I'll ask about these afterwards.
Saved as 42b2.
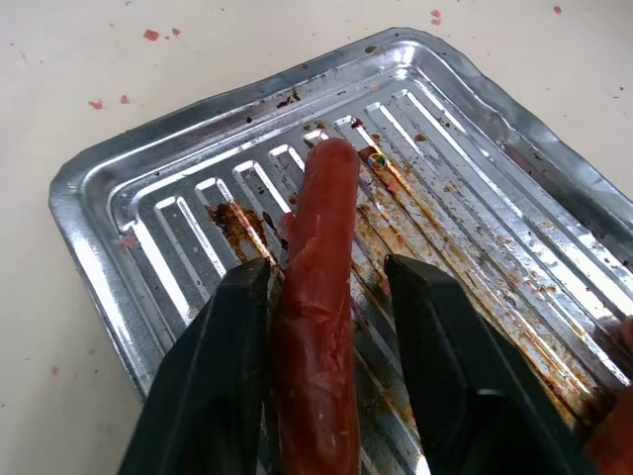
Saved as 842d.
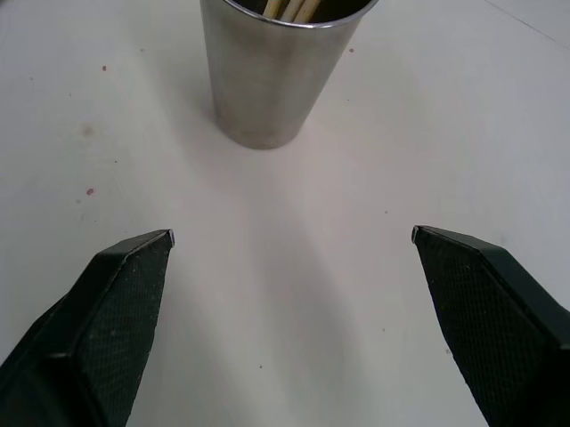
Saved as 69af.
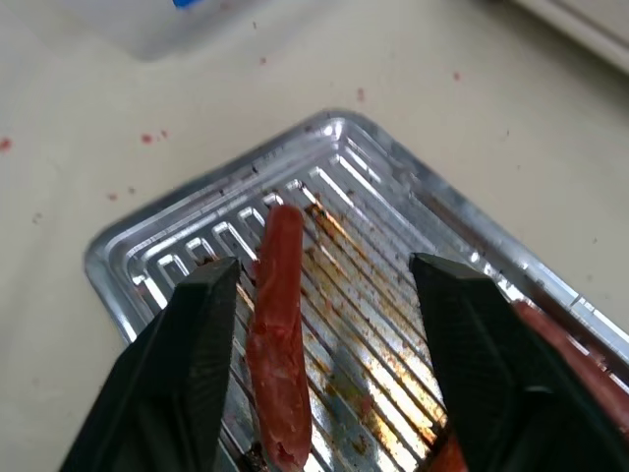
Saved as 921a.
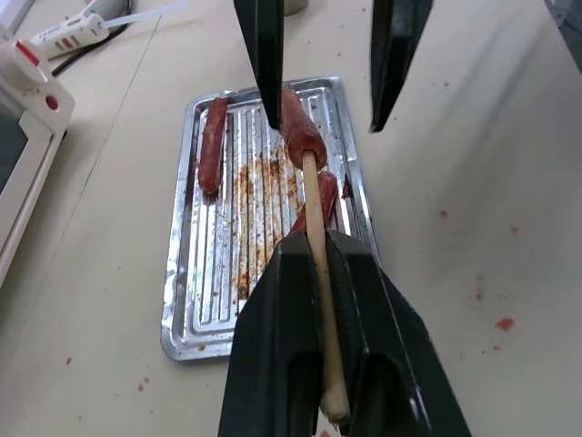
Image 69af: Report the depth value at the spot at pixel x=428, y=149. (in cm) 20.9 cm
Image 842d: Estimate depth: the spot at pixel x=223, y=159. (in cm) 19.4 cm
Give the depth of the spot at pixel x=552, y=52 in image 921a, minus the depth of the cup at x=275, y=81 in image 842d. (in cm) 12.7 cm
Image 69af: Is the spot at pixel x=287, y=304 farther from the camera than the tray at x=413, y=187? no
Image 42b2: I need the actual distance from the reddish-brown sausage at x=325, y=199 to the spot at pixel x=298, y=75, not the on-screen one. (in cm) 5.6 cm
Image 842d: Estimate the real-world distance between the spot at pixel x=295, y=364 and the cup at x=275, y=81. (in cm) 12.6 cm
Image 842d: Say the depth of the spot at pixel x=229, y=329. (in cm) 16.2 cm
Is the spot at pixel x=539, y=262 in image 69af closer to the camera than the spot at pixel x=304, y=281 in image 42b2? no
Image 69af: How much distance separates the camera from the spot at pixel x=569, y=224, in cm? 19.1 cm
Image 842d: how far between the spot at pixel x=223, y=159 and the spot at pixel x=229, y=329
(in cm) 8.9 cm
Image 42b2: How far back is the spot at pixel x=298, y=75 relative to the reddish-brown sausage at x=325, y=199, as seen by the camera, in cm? 3.1 cm
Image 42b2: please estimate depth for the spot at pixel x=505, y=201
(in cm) 12.7 cm
